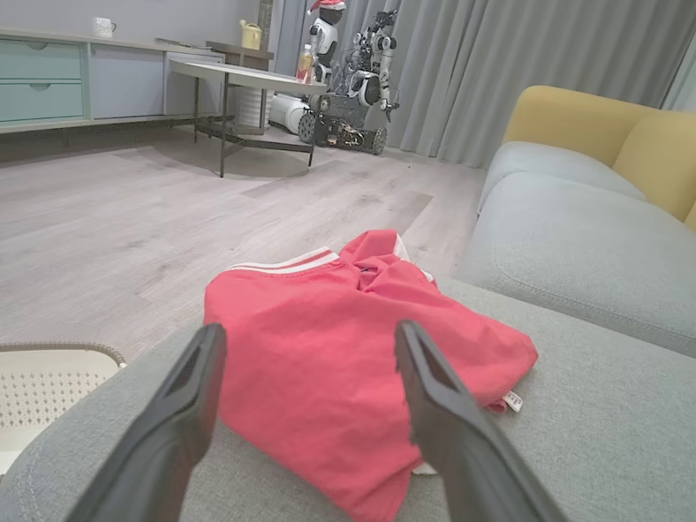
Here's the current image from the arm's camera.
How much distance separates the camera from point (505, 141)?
approx. 285 cm
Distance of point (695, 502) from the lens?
approx. 27 cm
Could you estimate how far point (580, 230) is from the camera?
approx. 91 cm
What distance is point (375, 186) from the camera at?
approx. 246 cm
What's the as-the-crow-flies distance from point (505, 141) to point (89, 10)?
approx. 243 cm
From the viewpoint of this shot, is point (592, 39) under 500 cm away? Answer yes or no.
yes
